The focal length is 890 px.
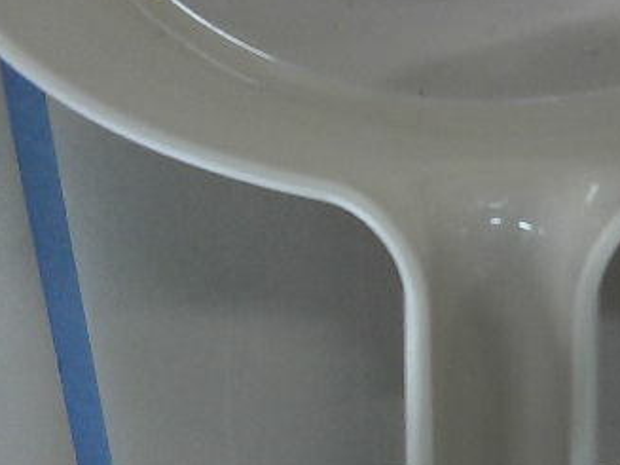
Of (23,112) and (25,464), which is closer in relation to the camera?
(23,112)

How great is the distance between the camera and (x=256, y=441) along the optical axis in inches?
9.08

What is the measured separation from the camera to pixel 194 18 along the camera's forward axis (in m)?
0.198

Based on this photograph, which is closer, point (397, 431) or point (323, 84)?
point (323, 84)

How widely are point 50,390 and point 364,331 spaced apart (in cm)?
8.5

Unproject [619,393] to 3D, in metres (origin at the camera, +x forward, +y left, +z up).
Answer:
(0.208, -0.075, -0.039)

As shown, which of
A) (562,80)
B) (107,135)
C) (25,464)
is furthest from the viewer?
(25,464)

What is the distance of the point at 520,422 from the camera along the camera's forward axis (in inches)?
5.64

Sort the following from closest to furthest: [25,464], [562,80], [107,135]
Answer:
[562,80] → [107,135] → [25,464]

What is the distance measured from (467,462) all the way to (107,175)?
0.389 feet

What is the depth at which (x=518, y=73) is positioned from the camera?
190mm

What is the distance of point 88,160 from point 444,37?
0.295 feet

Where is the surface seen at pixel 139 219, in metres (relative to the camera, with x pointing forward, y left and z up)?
(0.223, 0.041, 0.003)

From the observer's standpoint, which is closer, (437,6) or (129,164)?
(437,6)

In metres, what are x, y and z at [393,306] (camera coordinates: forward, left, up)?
(0.214, -0.020, -0.018)

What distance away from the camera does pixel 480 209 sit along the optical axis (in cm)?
14.7

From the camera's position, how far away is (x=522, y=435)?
0.143 m

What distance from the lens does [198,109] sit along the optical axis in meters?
0.165

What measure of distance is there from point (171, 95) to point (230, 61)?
0.034 m

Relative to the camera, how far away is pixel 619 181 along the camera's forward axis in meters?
0.136

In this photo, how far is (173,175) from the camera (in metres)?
0.219

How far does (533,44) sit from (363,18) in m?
0.037

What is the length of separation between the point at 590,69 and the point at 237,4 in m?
0.077
